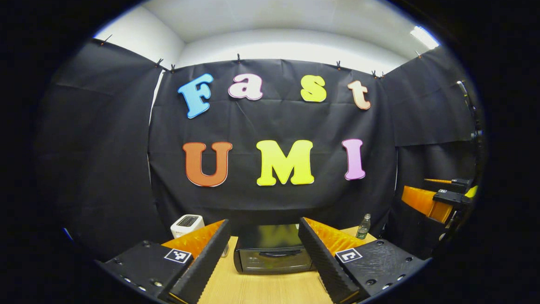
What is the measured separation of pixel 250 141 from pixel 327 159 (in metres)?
0.507

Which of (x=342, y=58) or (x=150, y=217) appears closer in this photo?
(x=150, y=217)

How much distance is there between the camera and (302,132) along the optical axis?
927 millimetres

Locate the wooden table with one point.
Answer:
[258,295]

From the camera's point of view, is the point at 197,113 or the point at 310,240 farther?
the point at 197,113

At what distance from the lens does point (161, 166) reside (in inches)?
30.36

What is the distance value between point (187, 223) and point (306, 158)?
807mm

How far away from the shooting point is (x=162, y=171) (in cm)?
77.0

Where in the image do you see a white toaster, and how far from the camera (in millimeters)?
(187,224), 567 millimeters

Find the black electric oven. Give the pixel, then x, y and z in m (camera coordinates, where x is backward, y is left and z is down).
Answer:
(273, 252), at (-0.387, -0.012, 0.374)

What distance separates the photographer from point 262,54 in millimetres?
961

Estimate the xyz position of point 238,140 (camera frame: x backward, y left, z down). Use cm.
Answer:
(-89.4, 18.9, -8.0)

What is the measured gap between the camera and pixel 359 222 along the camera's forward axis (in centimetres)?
87.2

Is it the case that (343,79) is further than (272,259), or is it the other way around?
(343,79)

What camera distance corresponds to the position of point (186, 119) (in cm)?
86.5

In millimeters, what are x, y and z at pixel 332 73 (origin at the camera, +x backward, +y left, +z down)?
(-975, -512, -728)

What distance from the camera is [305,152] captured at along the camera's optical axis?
0.921 metres

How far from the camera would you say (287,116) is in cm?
92.1

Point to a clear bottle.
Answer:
(364, 226)

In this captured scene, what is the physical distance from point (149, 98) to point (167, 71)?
1.226 feet

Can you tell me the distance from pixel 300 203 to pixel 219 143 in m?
0.657
